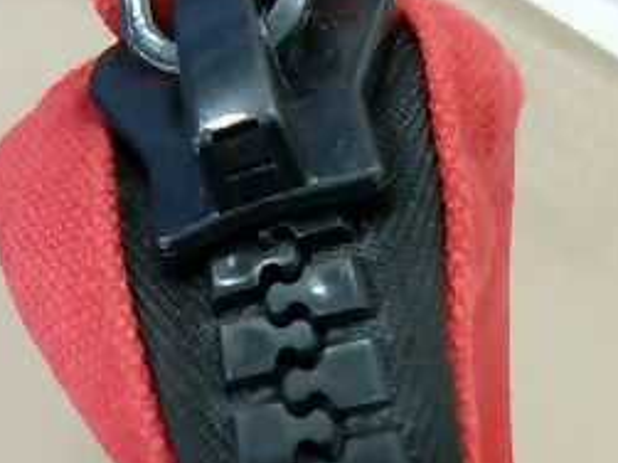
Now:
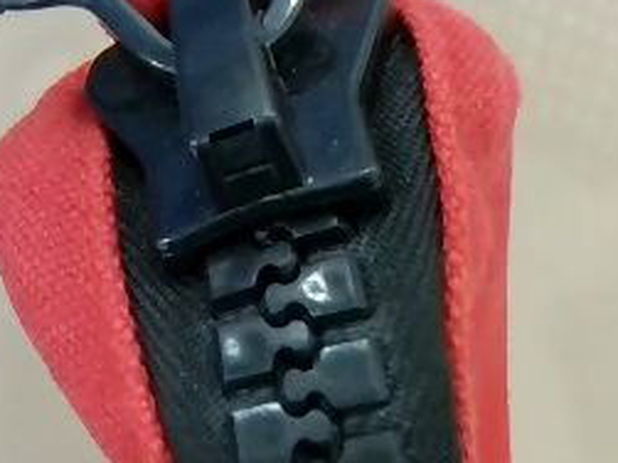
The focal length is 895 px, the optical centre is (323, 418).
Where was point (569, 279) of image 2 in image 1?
[534, 337]
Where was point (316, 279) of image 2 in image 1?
moved
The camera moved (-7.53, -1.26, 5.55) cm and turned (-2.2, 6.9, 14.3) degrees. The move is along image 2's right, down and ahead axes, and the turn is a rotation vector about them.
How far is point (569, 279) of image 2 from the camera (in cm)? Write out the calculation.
Same point in image 1: (534, 337)
Lens distortion: too large to triangulate
Depth ~ 39.8 cm
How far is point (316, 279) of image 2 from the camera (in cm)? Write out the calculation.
Same point in image 1: it moved, so can't triangulate
Depth ~ 7.5 cm
